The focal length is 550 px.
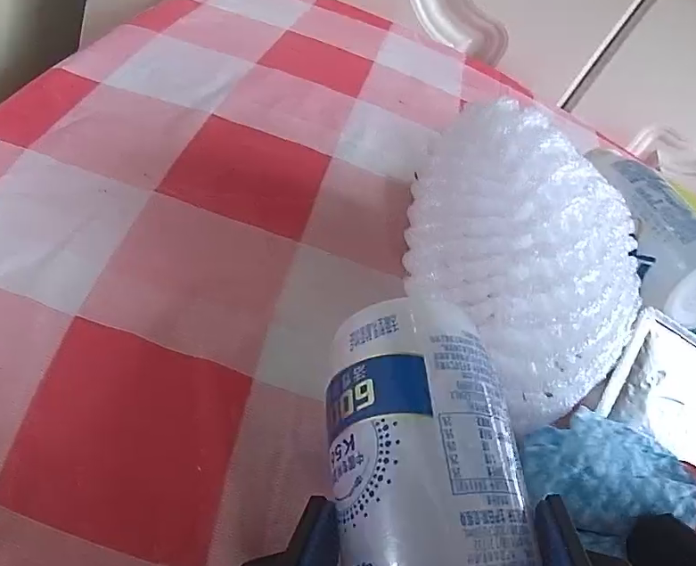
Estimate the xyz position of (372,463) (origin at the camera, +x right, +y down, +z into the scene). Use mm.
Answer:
(4, 36, 105)

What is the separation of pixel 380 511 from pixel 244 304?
84 millimetres

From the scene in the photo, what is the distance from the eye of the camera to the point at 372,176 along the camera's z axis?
0.752 feet

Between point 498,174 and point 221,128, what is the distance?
12.7 cm

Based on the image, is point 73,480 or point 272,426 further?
point 272,426

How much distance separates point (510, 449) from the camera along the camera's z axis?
0.111 metres

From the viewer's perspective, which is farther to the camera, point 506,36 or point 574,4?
point 506,36

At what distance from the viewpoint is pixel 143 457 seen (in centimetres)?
12.4

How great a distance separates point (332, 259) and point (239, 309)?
41 mm

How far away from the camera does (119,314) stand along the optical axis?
0.148 m

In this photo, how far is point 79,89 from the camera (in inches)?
8.19

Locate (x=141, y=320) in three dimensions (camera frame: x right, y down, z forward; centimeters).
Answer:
(-5.9, 0.9, 14.9)

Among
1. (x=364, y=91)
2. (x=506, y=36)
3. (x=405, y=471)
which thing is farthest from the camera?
(x=506, y=36)

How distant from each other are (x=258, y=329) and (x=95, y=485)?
0.216ft

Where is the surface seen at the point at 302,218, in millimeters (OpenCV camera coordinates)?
(-17, -23, 198)

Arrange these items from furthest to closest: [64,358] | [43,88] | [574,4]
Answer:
1. [574,4]
2. [43,88]
3. [64,358]

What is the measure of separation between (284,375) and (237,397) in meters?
0.016

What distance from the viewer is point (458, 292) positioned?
0.140m

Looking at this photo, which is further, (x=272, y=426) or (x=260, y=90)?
(x=260, y=90)

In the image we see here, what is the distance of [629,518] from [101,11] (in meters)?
0.502

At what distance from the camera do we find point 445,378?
0.376 feet

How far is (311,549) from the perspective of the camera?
0.094 metres

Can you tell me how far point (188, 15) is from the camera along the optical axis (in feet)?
0.916
